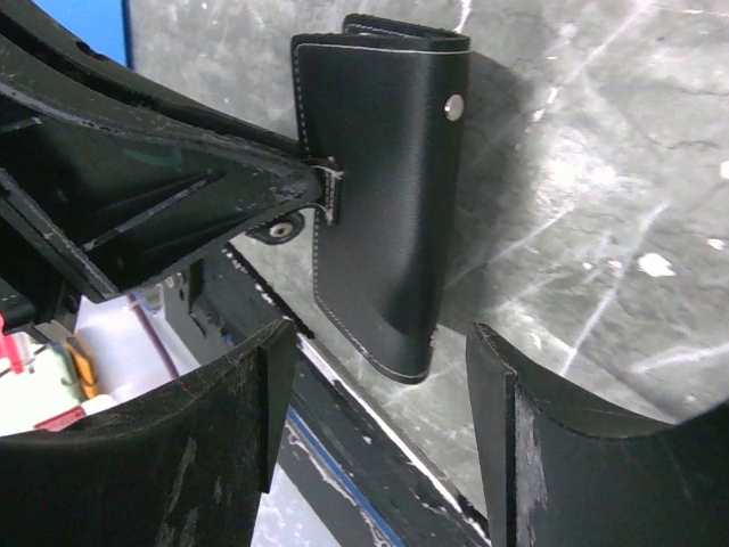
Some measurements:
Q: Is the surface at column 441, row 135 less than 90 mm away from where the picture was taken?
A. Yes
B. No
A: B
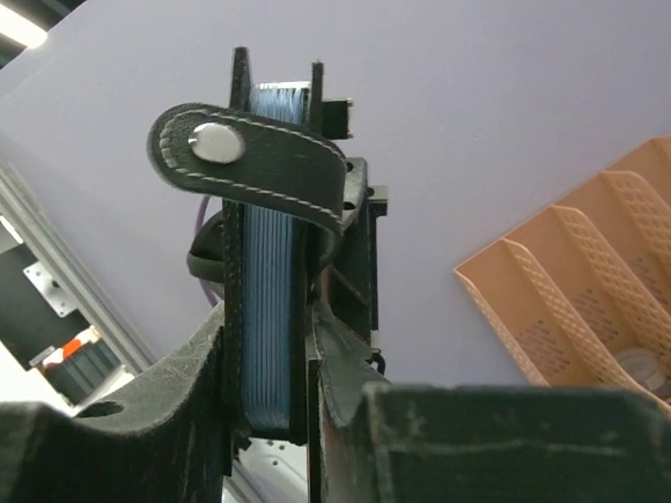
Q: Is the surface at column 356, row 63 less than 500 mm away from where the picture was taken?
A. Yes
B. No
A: B
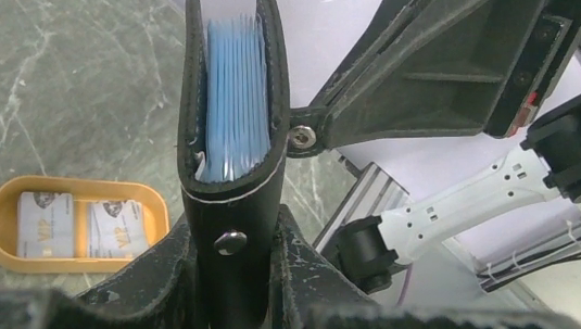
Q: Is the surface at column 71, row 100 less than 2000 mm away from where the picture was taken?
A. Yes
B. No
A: A
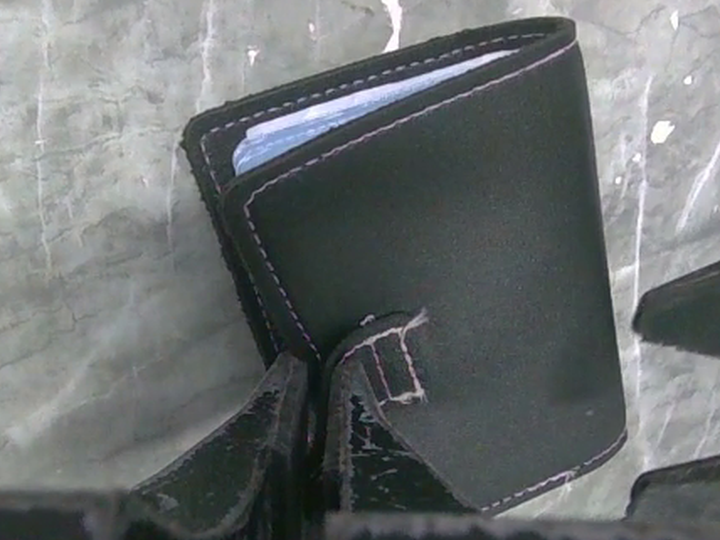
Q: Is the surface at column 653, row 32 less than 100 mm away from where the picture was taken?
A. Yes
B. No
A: B
